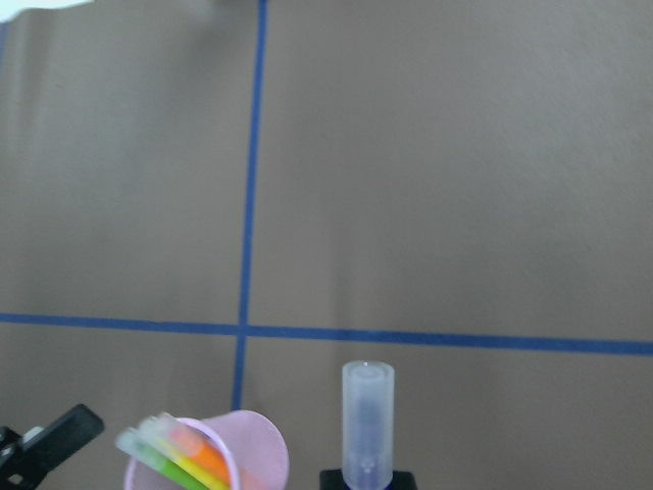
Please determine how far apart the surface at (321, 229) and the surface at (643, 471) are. Around 29.7 centimetres, point to point.
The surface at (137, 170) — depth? Maybe 50.1 centimetres.
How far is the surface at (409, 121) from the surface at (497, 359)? Estimated: 21.3 centimetres.
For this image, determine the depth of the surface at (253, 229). I'd say 44.6 centimetres.
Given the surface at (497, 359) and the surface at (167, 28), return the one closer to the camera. The surface at (497, 359) is nearer.
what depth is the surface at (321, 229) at Roughly 42.5 centimetres from the viewpoint.
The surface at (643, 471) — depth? 32.0 centimetres or so.
